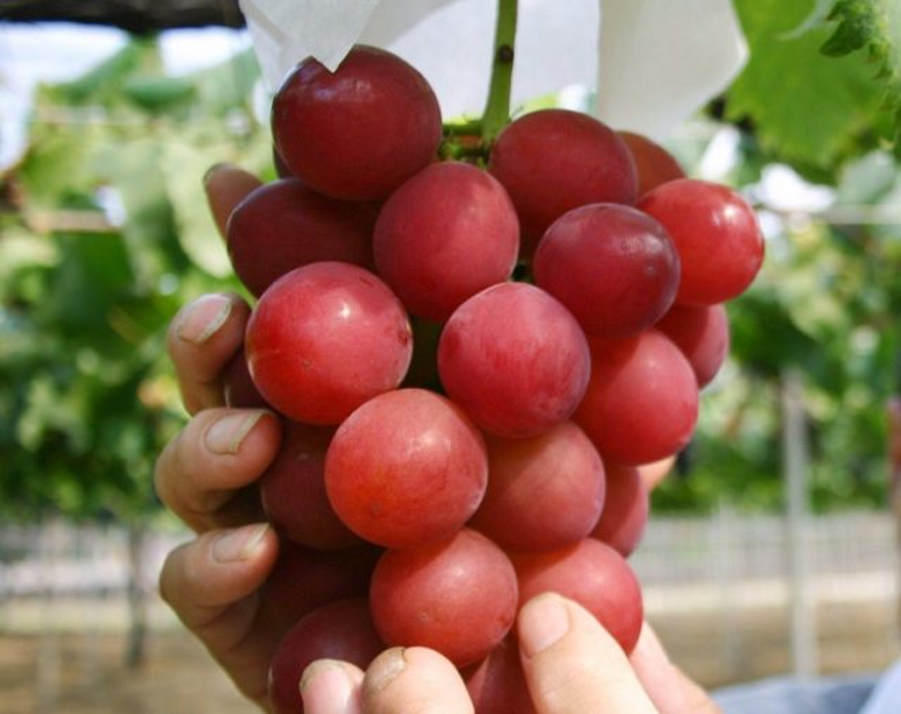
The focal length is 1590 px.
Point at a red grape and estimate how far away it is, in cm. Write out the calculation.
Pixel: (327, 341)
Edge pixels: (254, 382), (399, 302)
Span in the image = √((399 − 254)² + (382 − 302)²) = 166 px
True span ≈ 3.1 cm
Depth = focal length × true span / span in the image = 1590 × 3.1 / 166 = 29.7 cm
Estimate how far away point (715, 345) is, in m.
0.348
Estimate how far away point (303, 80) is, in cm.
30.2
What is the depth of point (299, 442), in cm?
31.9
